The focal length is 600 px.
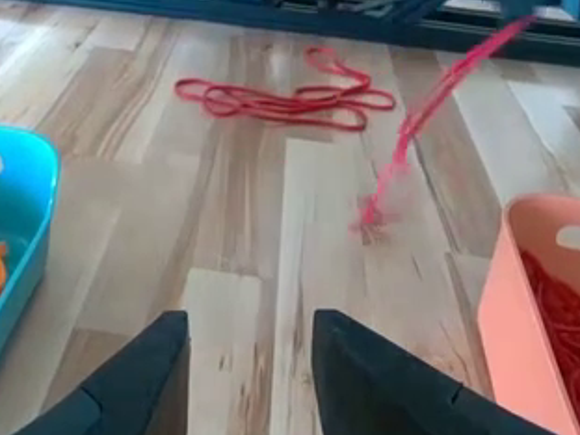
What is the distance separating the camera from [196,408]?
230 millimetres

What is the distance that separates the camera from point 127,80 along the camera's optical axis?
44.9cm

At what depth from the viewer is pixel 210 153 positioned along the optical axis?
1.253 ft

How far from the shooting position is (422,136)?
441mm

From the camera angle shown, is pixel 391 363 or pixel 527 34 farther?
pixel 527 34

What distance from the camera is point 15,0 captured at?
55.3 cm

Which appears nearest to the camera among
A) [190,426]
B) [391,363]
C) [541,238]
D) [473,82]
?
[391,363]

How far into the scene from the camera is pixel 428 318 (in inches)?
11.56

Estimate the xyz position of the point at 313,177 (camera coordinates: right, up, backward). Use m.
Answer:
(0.013, 0.024, -0.377)

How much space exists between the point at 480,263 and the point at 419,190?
67 millimetres

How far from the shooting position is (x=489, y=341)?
10.50 inches

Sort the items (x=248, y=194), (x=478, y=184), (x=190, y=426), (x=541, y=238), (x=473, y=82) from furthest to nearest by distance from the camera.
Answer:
(x=473, y=82), (x=478, y=184), (x=248, y=194), (x=541, y=238), (x=190, y=426)

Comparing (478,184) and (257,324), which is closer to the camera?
(257,324)

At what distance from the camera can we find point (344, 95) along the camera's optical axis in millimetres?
477

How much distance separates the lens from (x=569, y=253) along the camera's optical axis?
293mm

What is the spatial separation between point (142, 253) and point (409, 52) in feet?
1.204

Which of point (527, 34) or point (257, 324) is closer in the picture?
point (257, 324)

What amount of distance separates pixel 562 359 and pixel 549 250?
5.0cm

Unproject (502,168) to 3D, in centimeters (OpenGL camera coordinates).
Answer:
(13.8, 3.2, -42.2)

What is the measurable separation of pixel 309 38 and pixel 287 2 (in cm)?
4.6

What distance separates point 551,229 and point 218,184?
17.4 centimetres

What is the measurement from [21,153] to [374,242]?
0.187 m

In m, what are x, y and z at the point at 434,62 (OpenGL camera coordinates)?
(0.124, 0.137, -0.560)
